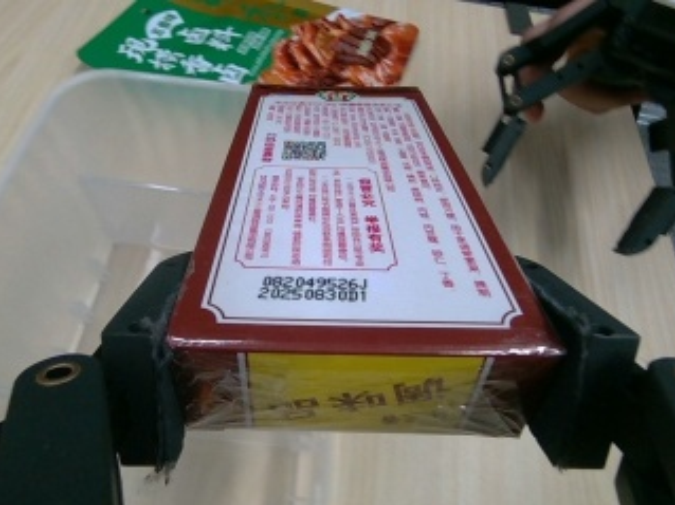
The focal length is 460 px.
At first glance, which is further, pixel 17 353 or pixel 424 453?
pixel 424 453

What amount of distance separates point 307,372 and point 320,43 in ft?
1.141

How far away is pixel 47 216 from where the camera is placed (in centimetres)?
19.9

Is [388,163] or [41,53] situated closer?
[388,163]

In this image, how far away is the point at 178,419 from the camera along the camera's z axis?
0.241ft

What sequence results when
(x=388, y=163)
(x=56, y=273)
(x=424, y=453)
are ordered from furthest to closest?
(x=424, y=453)
(x=56, y=273)
(x=388, y=163)

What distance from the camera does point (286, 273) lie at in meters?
0.078

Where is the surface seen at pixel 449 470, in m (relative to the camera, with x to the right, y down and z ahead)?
(0.054, 0.107, 0.228)

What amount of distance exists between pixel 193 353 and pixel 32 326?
175 mm

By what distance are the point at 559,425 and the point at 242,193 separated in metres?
0.071

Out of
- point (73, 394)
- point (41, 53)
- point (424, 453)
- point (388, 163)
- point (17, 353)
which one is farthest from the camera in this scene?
point (41, 53)

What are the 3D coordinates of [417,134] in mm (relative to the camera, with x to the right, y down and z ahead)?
(23, -34, 133)

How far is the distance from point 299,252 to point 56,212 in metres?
0.174

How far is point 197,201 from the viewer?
224mm

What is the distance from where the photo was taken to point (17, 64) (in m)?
0.326

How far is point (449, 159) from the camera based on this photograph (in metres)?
0.117

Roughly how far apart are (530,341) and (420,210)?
0.114 feet

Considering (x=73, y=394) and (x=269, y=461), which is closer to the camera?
(x=73, y=394)

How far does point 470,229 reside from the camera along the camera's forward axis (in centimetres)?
9.1

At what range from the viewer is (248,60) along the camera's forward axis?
1.121 feet

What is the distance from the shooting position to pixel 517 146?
0.348 m

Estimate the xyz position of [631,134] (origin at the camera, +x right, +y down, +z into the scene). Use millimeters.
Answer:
(228, -92, 373)

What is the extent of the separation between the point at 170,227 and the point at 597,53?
0.804ft
